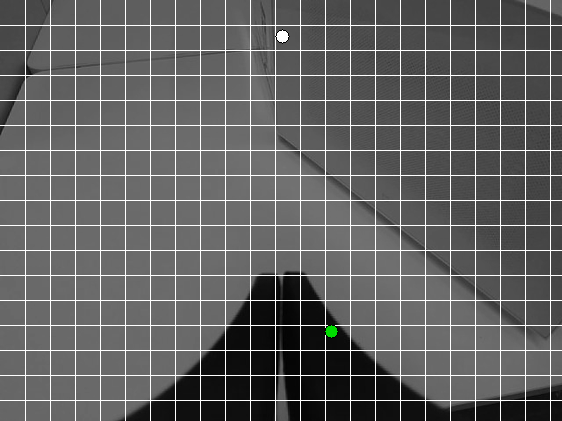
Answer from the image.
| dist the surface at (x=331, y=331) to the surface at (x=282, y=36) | 40.3 cm |
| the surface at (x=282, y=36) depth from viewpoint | 44.4 cm |
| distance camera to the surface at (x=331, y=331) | 8.6 cm |
